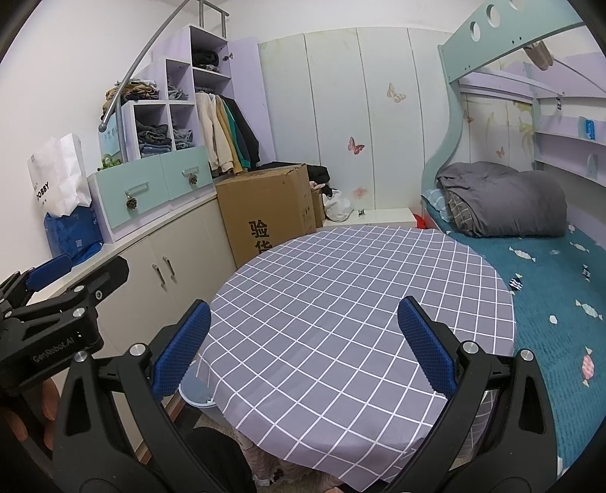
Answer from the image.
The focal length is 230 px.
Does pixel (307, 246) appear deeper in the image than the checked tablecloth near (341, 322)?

Yes

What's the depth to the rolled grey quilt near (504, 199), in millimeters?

Roughly 888 mm

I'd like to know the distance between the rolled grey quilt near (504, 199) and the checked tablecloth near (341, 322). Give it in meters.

Roughly 1.186 m

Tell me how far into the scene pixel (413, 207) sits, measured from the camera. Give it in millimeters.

Roughly 1691 mm

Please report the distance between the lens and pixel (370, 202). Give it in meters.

Roughly 1.766 m

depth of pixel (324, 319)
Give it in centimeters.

Roughly 34.5 cm

